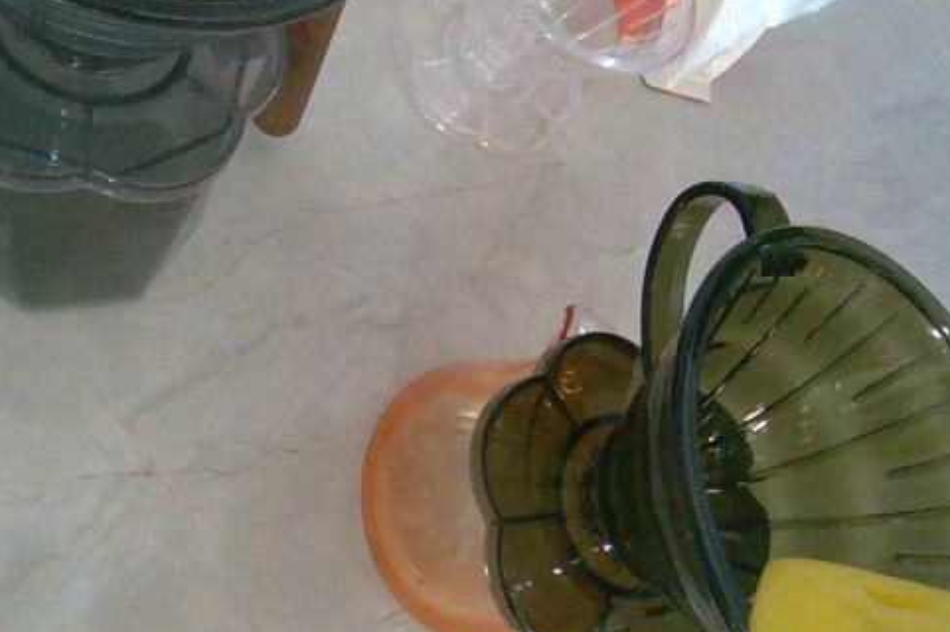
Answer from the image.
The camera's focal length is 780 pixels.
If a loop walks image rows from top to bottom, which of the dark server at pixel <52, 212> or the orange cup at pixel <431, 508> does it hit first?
The dark server
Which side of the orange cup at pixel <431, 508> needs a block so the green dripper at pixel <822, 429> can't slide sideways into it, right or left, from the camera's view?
Right
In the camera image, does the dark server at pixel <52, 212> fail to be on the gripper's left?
No
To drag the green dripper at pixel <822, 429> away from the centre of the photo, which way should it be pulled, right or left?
Right
